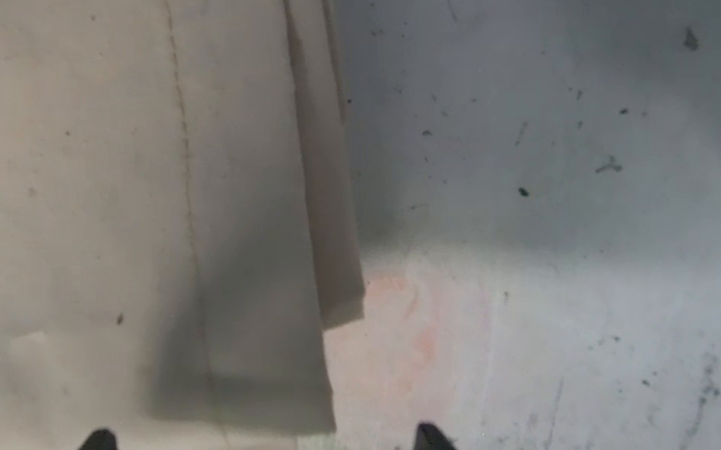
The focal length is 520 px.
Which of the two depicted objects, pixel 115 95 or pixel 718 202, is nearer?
pixel 115 95

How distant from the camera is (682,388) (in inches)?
6.23

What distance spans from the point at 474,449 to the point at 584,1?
0.367 feet

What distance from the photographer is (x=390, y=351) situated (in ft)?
0.493

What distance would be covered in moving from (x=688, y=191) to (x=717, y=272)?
2.1 centimetres

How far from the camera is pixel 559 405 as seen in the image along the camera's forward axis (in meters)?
0.157

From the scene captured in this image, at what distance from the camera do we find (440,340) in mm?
150

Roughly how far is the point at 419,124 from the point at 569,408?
0.080 m

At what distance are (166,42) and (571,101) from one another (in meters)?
0.099

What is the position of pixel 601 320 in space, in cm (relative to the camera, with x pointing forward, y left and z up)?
(15.2, -5.9, -2.1)

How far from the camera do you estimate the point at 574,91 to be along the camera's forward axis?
5.43 inches

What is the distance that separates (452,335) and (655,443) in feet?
0.189

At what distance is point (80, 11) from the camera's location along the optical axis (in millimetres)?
107

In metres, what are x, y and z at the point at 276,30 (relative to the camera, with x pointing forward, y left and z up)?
(0.117, 0.020, 0.043)

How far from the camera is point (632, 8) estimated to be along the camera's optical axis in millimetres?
134

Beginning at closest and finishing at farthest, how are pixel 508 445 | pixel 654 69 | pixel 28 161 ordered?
1. pixel 28 161
2. pixel 654 69
3. pixel 508 445

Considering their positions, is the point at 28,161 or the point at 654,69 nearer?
the point at 28,161

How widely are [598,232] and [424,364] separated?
54 millimetres

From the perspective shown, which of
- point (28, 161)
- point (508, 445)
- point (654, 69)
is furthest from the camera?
point (508, 445)

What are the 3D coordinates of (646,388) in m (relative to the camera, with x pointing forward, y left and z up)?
(0.158, -0.070, -0.037)

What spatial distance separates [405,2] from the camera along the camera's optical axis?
129 millimetres

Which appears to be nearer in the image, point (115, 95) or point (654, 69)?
point (115, 95)

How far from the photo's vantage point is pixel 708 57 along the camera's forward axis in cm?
13.8
